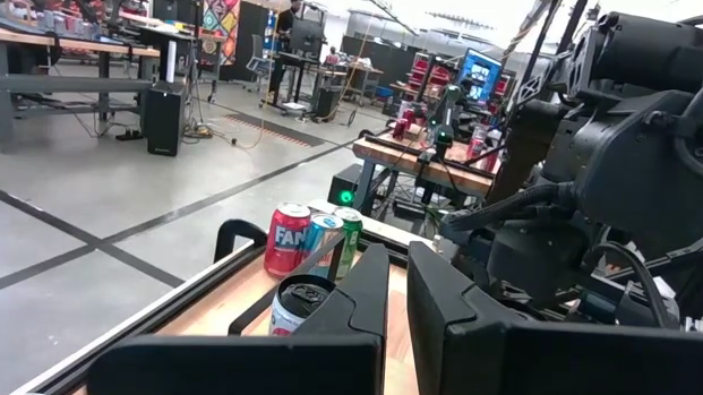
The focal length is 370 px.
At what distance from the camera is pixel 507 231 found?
0.276 meters

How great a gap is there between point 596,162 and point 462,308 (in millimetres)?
183

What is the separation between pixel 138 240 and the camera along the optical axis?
85.64 inches

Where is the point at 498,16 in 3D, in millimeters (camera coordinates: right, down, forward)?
(1954, -2407, 4819)

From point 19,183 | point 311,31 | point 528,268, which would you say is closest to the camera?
point 528,268

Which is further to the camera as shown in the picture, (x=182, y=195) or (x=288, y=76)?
(x=288, y=76)

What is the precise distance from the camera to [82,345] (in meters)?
1.429

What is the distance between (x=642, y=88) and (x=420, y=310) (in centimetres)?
26.3

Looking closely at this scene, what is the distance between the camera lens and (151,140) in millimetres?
3482

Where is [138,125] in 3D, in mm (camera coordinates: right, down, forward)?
(-2240, -763, 3857)

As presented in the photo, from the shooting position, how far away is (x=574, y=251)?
10.33 inches

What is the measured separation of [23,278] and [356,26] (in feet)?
16.556

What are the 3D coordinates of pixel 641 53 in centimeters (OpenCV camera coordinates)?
(19.5, -9.7, 24.2)

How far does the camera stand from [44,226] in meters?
2.082

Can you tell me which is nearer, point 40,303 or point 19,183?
point 40,303

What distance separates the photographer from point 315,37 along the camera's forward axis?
213.40 inches

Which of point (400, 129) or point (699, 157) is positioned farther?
point (400, 129)

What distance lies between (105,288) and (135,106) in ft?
8.764

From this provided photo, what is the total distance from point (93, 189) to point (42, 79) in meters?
1.065

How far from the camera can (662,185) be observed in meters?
0.195

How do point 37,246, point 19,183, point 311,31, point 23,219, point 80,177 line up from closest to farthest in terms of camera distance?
point 37,246
point 23,219
point 19,183
point 80,177
point 311,31

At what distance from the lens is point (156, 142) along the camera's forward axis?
11.451 ft

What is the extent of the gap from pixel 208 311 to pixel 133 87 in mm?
3680
